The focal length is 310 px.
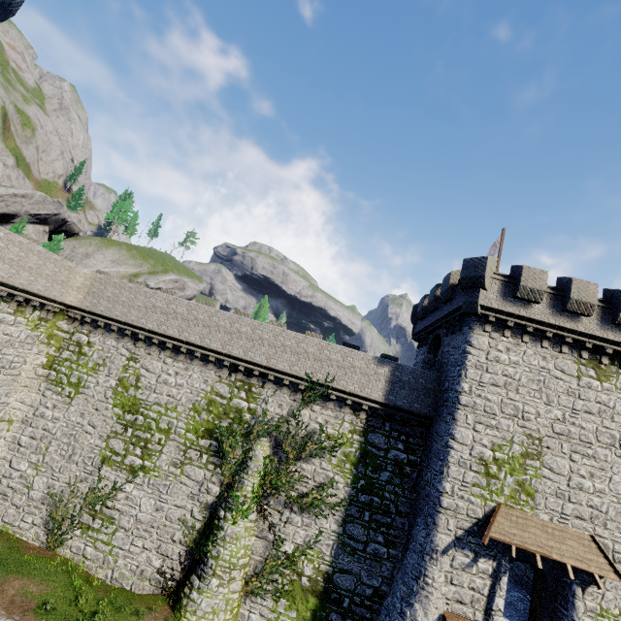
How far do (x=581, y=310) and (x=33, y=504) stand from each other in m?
32.6

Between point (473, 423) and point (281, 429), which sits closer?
point (473, 423)

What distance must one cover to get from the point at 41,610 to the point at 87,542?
12.5 feet

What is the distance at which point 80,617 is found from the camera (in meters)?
14.3

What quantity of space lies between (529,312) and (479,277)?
10.4 feet

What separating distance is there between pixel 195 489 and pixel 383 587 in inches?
459

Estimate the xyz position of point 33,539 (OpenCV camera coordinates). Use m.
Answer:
(-15.93, 13.14, 17.86)

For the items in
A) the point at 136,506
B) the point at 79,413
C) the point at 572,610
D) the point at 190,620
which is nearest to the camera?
the point at 572,610

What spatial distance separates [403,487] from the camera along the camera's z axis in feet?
58.6

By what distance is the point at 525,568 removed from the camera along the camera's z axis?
1883cm

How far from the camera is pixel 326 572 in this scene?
17.0 metres

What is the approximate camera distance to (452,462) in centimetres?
1541

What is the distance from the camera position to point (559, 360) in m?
16.4

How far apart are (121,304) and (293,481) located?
620 inches

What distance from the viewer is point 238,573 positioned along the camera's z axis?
54.3 ft

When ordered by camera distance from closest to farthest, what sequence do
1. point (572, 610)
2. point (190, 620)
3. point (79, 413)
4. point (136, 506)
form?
point (572, 610) → point (190, 620) → point (136, 506) → point (79, 413)

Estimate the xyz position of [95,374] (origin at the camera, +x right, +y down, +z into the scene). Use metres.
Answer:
(-13.91, 4.11, 20.09)

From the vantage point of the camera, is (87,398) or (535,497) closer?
(535,497)

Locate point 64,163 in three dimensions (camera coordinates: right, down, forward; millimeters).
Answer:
(-60553, -36188, 76438)

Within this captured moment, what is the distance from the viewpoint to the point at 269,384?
19.4m

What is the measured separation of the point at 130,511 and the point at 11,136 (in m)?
83.0

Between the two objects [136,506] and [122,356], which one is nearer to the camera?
[136,506]

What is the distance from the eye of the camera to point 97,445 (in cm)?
1900
